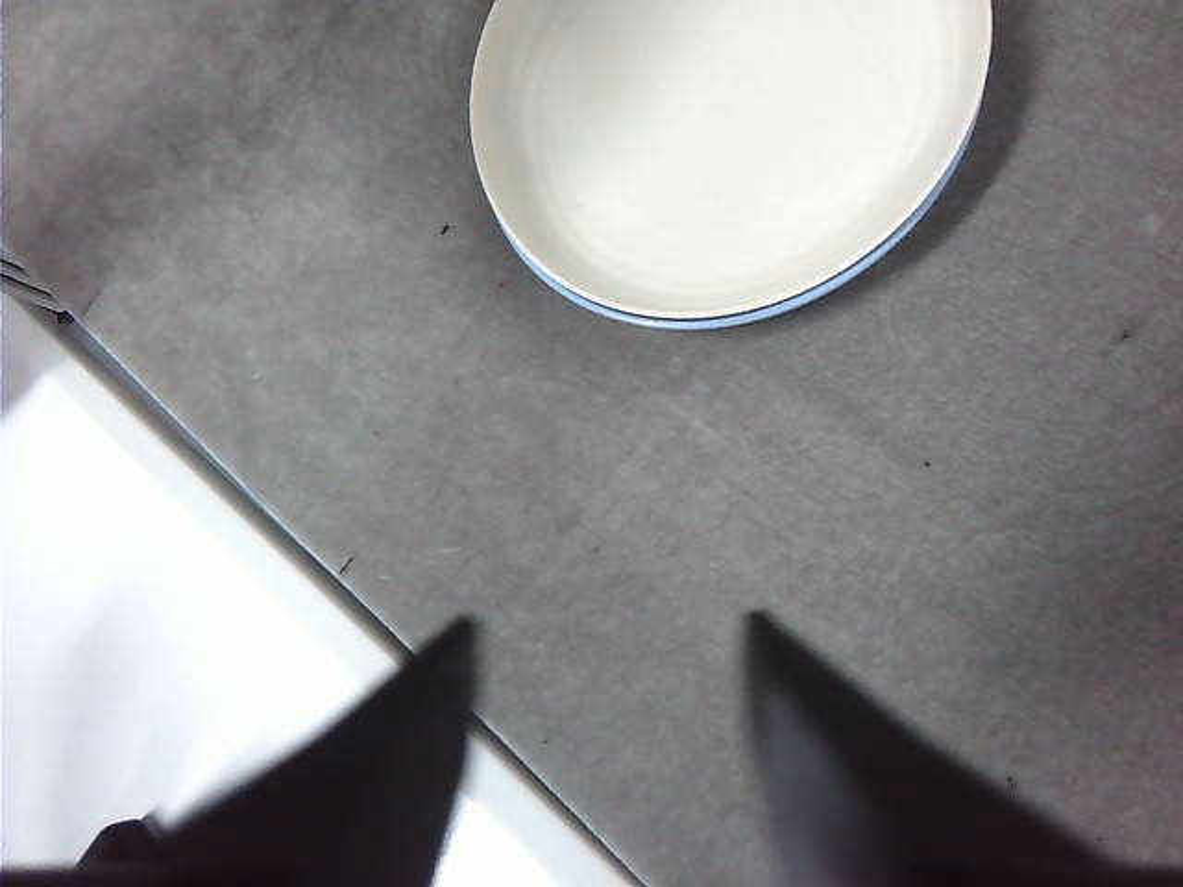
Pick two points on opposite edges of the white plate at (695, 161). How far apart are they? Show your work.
Actual size ≈ 18.7 cm
Edges: (477, 163), (954, 163)
Size in the image = 954 - 477 = 477 px
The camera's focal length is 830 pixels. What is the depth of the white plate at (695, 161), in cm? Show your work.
Depth = focal length × actual size / size in the image = 830 × 18.7 / 477 = 32.5 cm
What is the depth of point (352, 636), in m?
0.35
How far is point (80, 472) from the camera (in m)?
0.42
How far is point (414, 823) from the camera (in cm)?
9.4
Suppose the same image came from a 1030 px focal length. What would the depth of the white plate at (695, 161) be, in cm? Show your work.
Depth = focal length × actual size / size in the image = 1030 × 18.7 / 477 = 40.4 cm
